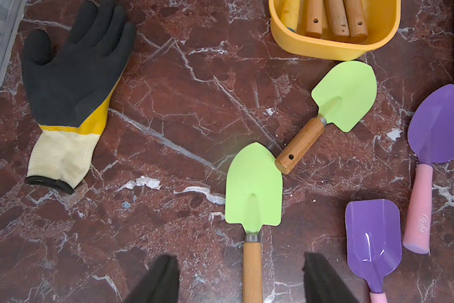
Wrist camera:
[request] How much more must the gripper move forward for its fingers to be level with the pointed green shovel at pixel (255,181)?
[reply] That'd be 211 mm.
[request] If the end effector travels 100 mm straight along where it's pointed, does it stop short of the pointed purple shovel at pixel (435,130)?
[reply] yes
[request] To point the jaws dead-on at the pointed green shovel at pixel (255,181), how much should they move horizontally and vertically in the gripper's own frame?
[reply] To line the gripper up with the pointed green shovel at pixel (255,181) in its own frame, it should move 21 mm to the right and 138 mm down.
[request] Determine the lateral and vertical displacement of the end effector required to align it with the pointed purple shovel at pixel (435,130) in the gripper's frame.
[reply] Move 268 mm to the right and 92 mm down.
